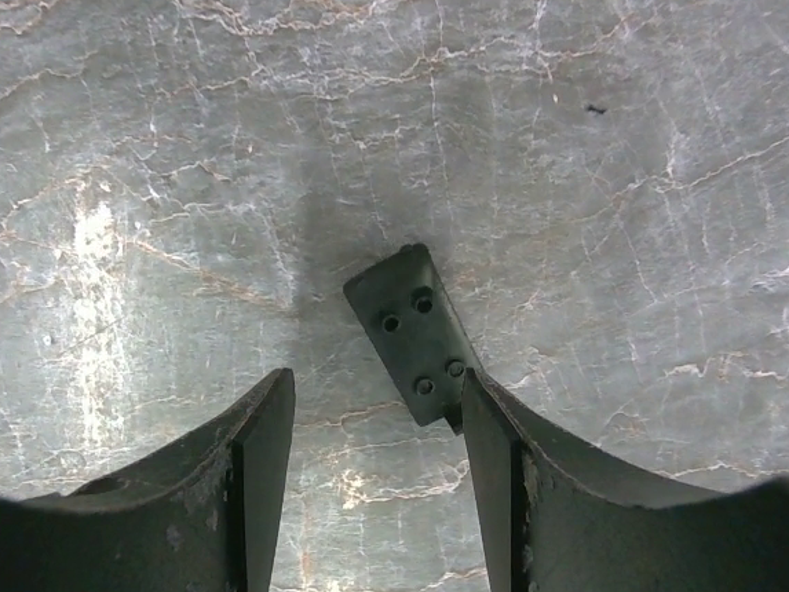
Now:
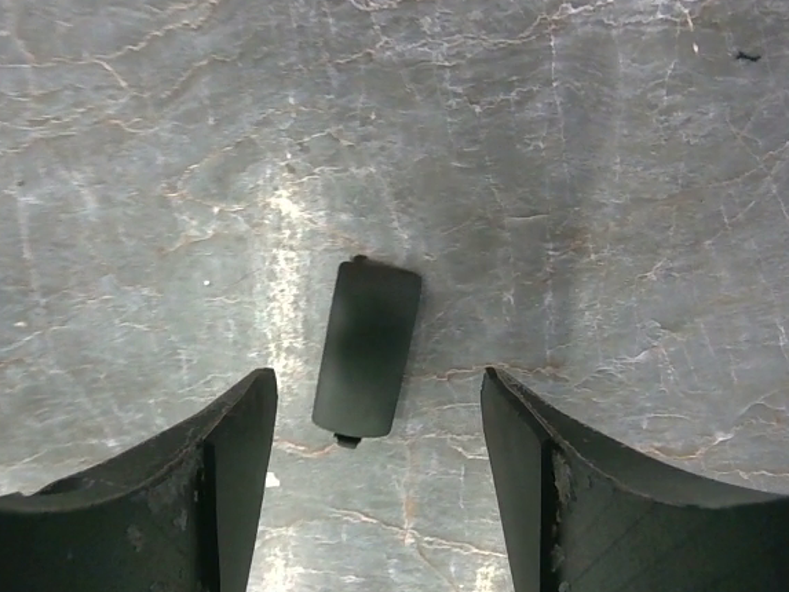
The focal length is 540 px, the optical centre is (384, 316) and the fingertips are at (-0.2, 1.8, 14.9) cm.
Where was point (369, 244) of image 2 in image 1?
[251, 287]
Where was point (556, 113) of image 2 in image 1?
[438, 152]
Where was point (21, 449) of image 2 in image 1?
out of view
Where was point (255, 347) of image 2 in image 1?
[117, 412]
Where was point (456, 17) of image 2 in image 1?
[337, 50]
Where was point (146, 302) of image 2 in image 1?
out of view
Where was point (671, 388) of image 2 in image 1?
[549, 408]
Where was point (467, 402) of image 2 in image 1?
[363, 445]
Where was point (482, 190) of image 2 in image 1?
[369, 228]
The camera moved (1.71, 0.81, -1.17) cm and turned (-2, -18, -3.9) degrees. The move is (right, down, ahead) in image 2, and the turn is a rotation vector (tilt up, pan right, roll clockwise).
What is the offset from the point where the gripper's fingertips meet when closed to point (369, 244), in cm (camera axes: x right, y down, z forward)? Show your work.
In image 1: (251, 287)
Lens distortion: small
Without the rotation = (251, 287) rotated by (2, 18, 3.9) degrees = (426, 266)
Parallax in x = 426 - 369 = 57 px
Pixels from centre = 426 - 384 = 42 px
Depth = (focal length · move right - pixels from centre · move ahead) / parallax = (540 · 1.71 - 42 · (-1.17)) / 57 = (923.4 - (-49.14)) / 57 = 972.54 / 57 = 17.1 cm
Right of the camera = (x - centre x) · depth / focal length = (369 - 384) · 17.1 / 540 = -0.5 cm
Down from the camera = (y - centre y) · depth / focal length = (244 - 316) · 17.1 / 540 = -2.3 cm
From the fingertips = (right, down, depth) - fingertips = (-0.5, -2.3, 17.1) - (-0.2, 1.8, 14.9) = (-0.3, -4.1, 2.2) cm
Would closing now pinch that exact spot? no
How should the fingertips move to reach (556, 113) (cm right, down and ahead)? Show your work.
In image 1: (438, 152)
Lens distortion: small
Without the rotation = (438, 152) rotated by (2, 18, 3.9) degrees = (636, 126)
Parallax in x = 636 - 556 = 80 px
Pixels from centre = 636 - 384 = 252 px
Depth = (focal length · move right - pixels from centre · move ahead) / parallax = (540 · 1.71 - 252 · (-1.17)) / 80 = (923.4 - (-294.84)) / 80 = 1218.24 / 80 = 15.2 cm
Right of the camera = (x - centre x) · depth / focal length = (556 - 384) · 15.2 / 540 = 4.8 cm
Down from the camera = (y - centre y) · depth / focal length = (113 - 316) · 15.2 / 540 = -5.7 cm
From the fingertips = (right, down, depth) - fingertips = (4.8, -5.7, 15.2) - (-0.2, 1.8, 14.9) = (5.0, -7.5, 0.3) cm
Would closing now pinch that exact spot? no
